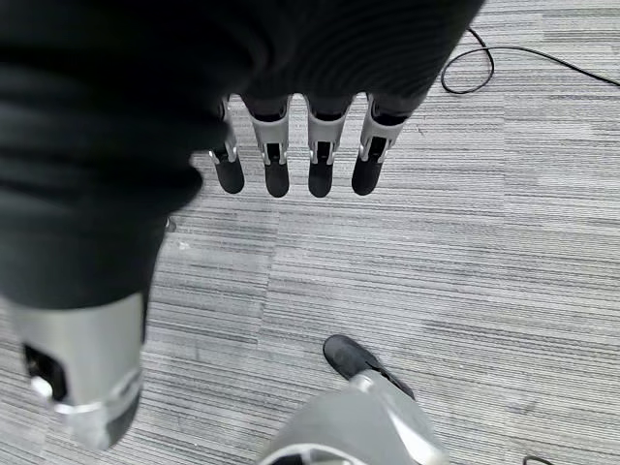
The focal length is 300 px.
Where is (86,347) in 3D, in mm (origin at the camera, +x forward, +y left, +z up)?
(67, 46, -22)

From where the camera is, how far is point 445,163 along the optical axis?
0.646 metres

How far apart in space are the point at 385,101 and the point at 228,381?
0.616 m

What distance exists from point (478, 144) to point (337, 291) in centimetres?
42.6

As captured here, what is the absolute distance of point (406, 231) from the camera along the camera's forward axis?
0.622 m

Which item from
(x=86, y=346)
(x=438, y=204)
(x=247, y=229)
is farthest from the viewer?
(x=247, y=229)

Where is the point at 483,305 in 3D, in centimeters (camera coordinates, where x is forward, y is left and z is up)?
(56.0, -34.4, -10.6)

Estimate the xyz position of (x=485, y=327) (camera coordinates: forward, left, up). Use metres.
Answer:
(0.551, -0.341, -0.145)

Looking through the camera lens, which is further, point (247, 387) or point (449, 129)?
point (449, 129)

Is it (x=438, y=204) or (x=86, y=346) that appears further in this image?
(x=438, y=204)

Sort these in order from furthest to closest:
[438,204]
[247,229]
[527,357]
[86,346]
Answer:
[247,229] > [438,204] > [527,357] > [86,346]

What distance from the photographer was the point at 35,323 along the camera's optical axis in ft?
0.208

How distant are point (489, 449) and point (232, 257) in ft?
1.915

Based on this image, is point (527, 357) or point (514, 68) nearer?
point (527, 357)

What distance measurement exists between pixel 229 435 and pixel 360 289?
1.236ft

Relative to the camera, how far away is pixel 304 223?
67.0cm

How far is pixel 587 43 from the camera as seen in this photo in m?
0.652

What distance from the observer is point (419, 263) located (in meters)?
0.599

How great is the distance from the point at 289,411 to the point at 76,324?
58.6 centimetres

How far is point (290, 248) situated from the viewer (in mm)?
659

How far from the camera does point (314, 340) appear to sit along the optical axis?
0.597m

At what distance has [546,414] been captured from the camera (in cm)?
50.0

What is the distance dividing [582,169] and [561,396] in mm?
423
